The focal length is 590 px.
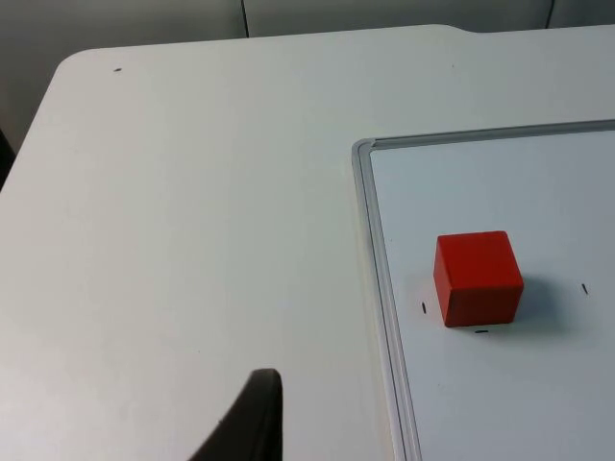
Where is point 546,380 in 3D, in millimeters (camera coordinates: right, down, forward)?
(163, 97, 412)

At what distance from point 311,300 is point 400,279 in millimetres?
74

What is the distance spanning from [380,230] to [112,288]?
233mm

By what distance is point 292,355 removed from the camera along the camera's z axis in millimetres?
443

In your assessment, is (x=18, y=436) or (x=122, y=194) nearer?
(x=18, y=436)

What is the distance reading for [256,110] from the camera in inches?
25.75

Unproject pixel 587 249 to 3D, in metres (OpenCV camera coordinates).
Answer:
(0.226, 0.007, 0.485)

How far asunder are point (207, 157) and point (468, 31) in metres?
0.423

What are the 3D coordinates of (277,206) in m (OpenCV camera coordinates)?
(-0.032, -0.033, 0.551)

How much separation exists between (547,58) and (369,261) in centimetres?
36.8

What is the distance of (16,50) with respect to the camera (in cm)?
80.8

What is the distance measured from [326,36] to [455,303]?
45.7 cm

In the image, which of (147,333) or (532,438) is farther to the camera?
(147,333)

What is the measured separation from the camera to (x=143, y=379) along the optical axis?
43.7 centimetres

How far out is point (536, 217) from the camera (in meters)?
0.513

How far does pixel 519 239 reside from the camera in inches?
19.60

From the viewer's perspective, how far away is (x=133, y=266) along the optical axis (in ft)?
1.681

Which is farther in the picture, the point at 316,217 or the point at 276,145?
the point at 276,145

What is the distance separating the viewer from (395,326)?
452 millimetres

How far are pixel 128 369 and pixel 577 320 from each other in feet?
1.104

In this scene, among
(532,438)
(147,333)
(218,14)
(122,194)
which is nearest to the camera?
(532,438)

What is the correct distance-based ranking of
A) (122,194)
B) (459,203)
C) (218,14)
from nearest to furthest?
(459,203) < (122,194) < (218,14)

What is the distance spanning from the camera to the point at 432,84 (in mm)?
663
